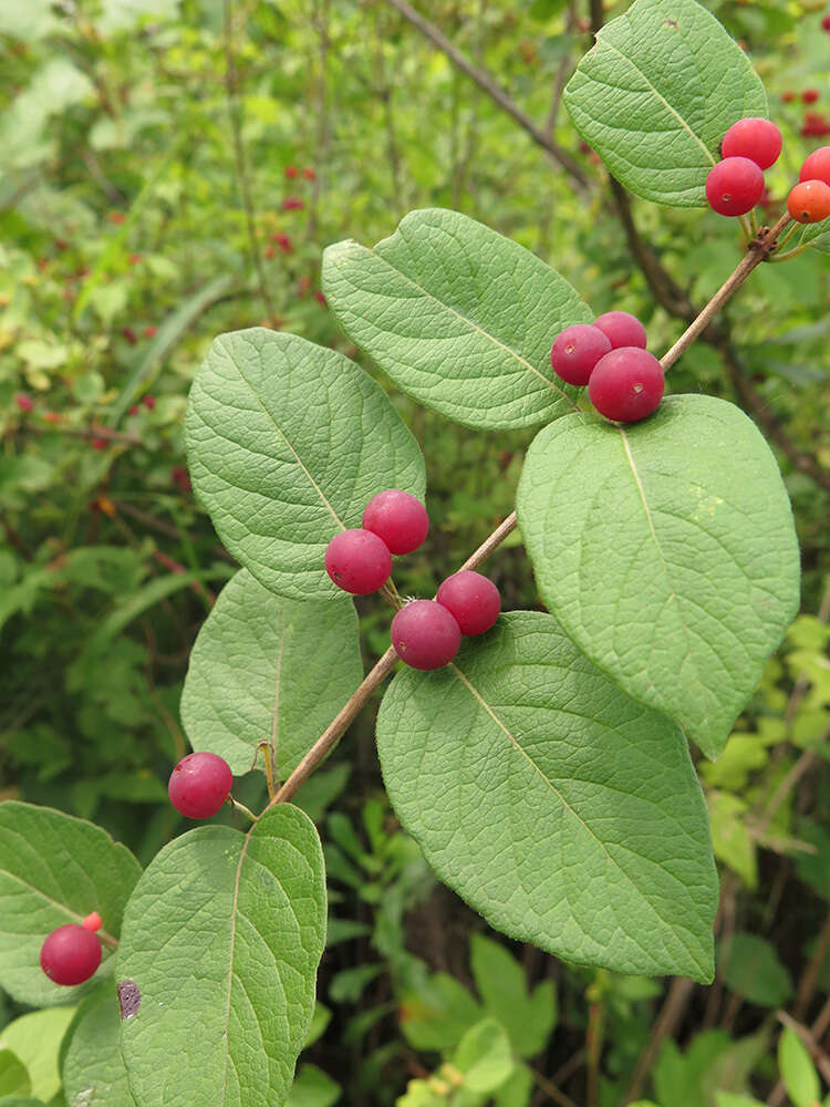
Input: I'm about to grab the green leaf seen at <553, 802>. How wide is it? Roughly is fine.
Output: Maybe 1 inch.
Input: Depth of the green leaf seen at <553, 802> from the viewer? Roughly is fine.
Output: 5 inches.
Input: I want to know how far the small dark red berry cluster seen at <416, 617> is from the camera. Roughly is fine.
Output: 5 inches.
